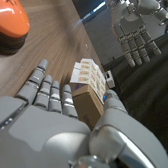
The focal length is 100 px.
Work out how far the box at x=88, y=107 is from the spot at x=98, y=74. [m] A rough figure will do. 0.10 metres
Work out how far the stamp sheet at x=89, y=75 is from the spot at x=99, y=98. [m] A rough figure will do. 0.05 metres
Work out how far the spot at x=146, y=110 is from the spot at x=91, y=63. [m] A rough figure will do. 0.52 metres
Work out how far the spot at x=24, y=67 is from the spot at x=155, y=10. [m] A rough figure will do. 0.40 metres
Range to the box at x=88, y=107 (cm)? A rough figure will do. 19 centimetres
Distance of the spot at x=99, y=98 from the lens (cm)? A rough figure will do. 22 centimetres
